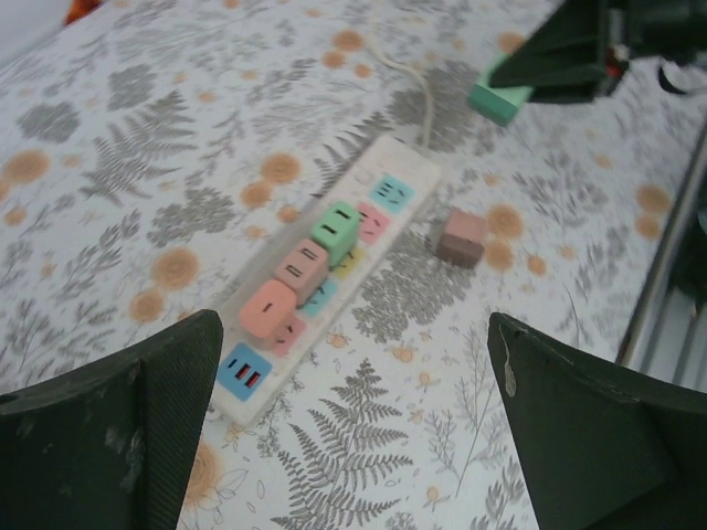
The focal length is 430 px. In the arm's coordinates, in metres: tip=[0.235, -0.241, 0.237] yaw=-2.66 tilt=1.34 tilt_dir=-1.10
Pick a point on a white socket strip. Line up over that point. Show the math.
White socket strip: at (391, 179)
Spot straight below the gripper: (339, 414)
Gap right in the picture ≈ 0.046 m
Gap up in the picture ≈ 0.213 m
Picture right, in the arm's axes = (cos(yaw), sin(yaw)) = (cos(-2.66), sin(-2.66)) = (-0.886, -0.463)
Picture up, in the arm's axes = (-sin(yaw), cos(yaw)) = (0.463, -0.886)
Move = gap right · picture right + gap up · picture up = 0.046 · (-0.886, -0.463) + 0.213 · (0.463, -0.886) = (0.058, -0.210) m
New position = tip + move = (0.235, -0.241) + (0.058, -0.210) = (0.293, -0.451) m
Length of the move = √(0.058² + (-0.210)²) = 0.218 m
Lined up before the move (within 0.02 m)? 0.218 ≥ 0.02, so no
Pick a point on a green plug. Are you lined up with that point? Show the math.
Green plug: at (497, 104)
Spot straight below the gripper: (339, 414)
Gap right in the picture ≈ 0.123 m
Gap up in the picture ≈ 0.227 m
Picture right, in the arm's axes = (cos(yaw), sin(yaw)) = (cos(-2.66), sin(-2.66)) = (-0.886, -0.463)
Picture up, in the arm's axes = (-sin(yaw), cos(yaw)) = (0.463, -0.886)
Move = gap right · picture right + gap up · picture up = 0.123 · (-0.886, -0.463) + 0.227 · (0.463, -0.886) = (-0.004, -0.258) m
New position = tip + move = (0.235, -0.241) + (-0.004, -0.258) = (0.231, -0.499) m
Length of the move = √((-0.004)² + (-0.258)²) = 0.258 m
Lined up (within 0.02 m)? 0.258 ≥ 0.02, so no
